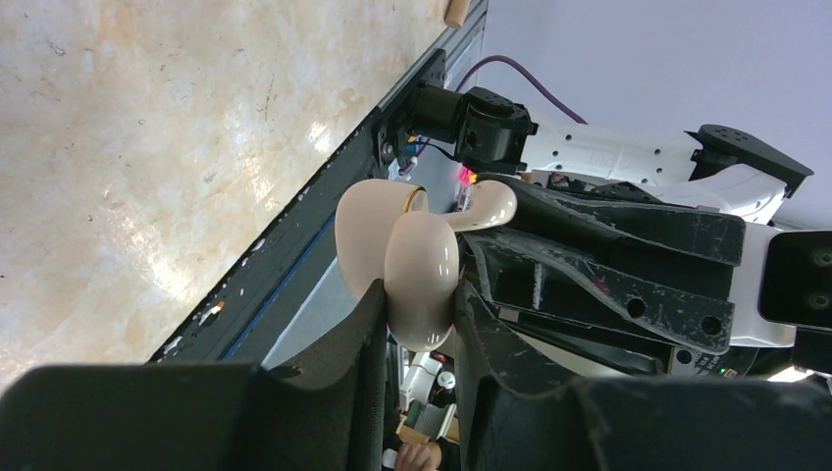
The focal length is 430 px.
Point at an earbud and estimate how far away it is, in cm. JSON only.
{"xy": [493, 210], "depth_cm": 13.5}
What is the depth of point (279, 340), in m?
0.41
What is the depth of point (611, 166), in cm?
48.0
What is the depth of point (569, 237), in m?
0.16
